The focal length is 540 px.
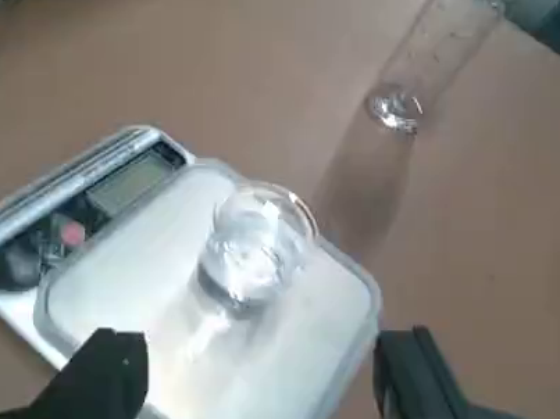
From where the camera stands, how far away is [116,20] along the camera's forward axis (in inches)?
17.48

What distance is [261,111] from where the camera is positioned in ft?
1.44

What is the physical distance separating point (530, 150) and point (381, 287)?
288 millimetres

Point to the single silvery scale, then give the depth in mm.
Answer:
(128, 289), 277 mm

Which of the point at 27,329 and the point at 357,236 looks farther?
the point at 357,236

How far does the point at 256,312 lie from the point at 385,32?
41.7cm

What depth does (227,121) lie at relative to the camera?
419 millimetres

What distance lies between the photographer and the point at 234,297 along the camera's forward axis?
292 millimetres

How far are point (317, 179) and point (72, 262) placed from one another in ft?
0.66

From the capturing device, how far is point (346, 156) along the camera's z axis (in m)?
0.45

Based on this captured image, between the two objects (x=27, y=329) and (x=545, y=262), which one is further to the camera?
(x=545, y=262)

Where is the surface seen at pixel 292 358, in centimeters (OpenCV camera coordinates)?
(0.7, 7.7, 28.6)

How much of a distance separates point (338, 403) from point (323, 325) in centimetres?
4.9

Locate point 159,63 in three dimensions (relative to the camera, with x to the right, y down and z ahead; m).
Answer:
(-0.098, -0.119, 0.431)

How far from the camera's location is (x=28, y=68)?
0.38m

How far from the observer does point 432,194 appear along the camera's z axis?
455 mm

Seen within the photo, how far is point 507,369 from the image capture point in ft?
1.23

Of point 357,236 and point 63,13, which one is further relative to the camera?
point 63,13
